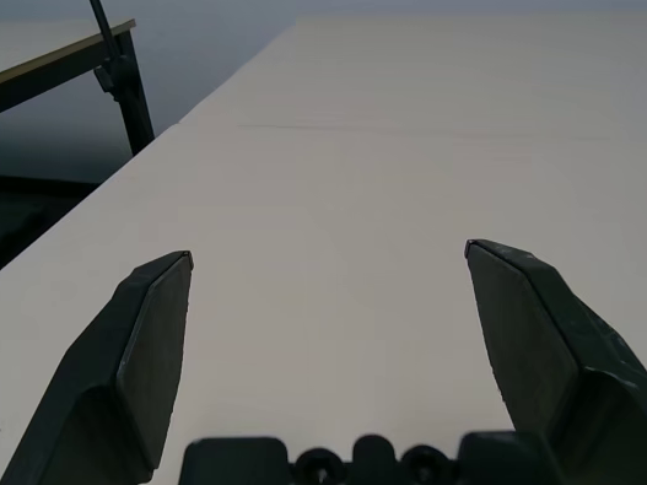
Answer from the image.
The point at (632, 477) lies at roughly 69 mm from the camera.
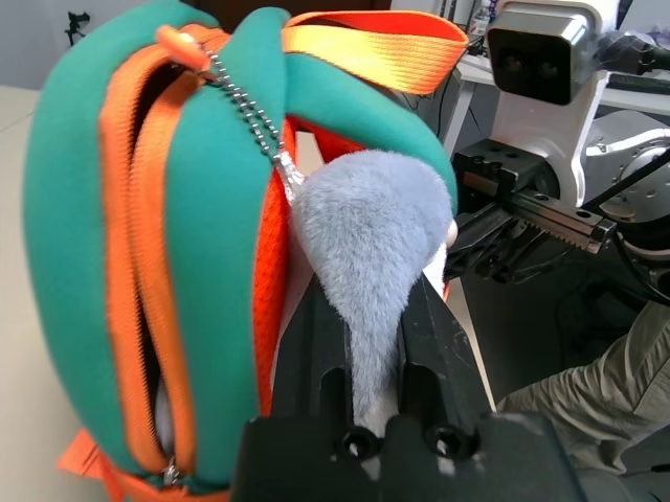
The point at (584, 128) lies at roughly 203 mm from the camera.
